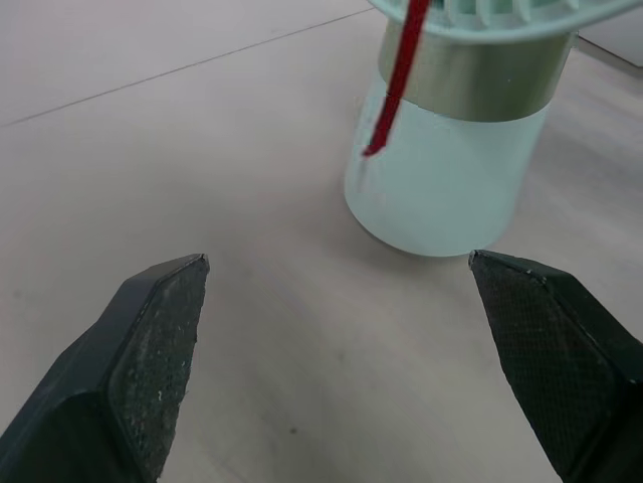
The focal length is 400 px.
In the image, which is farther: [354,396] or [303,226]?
[303,226]

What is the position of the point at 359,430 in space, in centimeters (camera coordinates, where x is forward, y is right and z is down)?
(13.7, 1.2, 6.7)

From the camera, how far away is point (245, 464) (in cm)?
12.6

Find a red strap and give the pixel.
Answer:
[397,81]

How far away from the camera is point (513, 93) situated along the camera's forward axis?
0.461 feet

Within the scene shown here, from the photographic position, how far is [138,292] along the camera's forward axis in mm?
71

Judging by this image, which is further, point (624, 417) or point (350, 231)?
point (350, 231)

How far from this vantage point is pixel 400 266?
0.606ft

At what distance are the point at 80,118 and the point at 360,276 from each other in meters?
0.183

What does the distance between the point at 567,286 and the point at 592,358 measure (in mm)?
15

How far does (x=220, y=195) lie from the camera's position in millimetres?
198

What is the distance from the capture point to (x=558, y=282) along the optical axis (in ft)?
0.242

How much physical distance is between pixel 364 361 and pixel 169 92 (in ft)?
0.667

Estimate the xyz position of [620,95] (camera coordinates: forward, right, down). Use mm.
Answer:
(318, 242, -117)

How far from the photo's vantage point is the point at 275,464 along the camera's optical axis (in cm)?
12.8

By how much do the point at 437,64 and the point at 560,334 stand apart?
10.3 centimetres

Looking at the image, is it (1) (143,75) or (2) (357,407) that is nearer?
(2) (357,407)

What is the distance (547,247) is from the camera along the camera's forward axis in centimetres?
20.3
